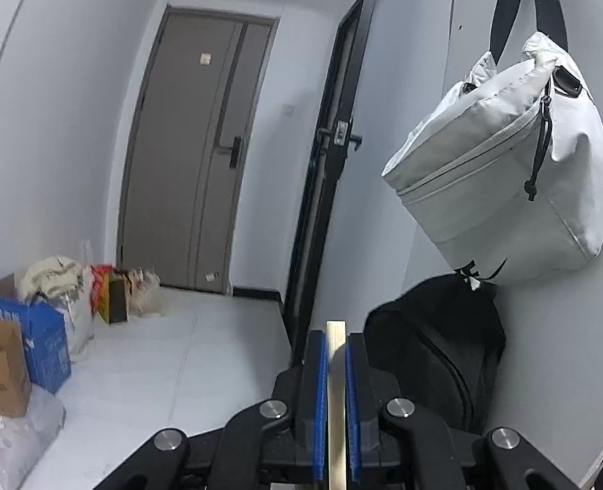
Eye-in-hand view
whats closer to the camera point (557, 276) or point (409, 406)
Answer: Point (409, 406).
whats closer to the camera point (291, 278) or point (72, 267)
Answer: Point (72, 267).
whats closer to the camera point (75, 334) or point (307, 149)
Answer: Point (75, 334).
What's the depth of point (307, 247) in this frame? No need to be exact.
Answer: 201cm.
Can you measure point (307, 149) to point (307, 247)? No need to be exact.
Answer: 72cm.
What's the distance between point (409, 406) and point (557, 276)? No need to be exact.
Answer: 36cm.
